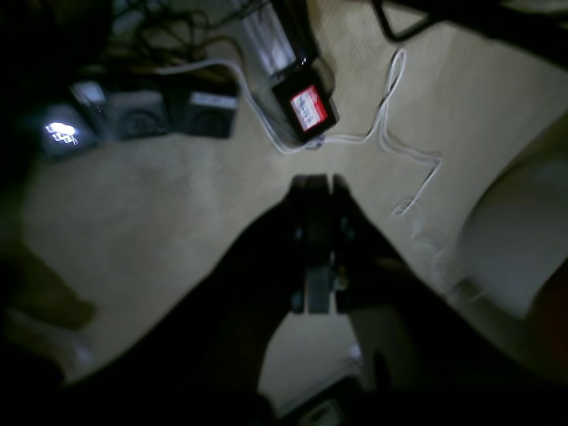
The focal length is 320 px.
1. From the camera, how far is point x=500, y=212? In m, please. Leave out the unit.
0.266
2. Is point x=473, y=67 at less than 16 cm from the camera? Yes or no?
no
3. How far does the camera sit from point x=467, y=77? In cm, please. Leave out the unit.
21.4
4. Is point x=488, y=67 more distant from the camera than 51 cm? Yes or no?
no
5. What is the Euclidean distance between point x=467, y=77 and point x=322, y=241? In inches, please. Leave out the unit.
7.8
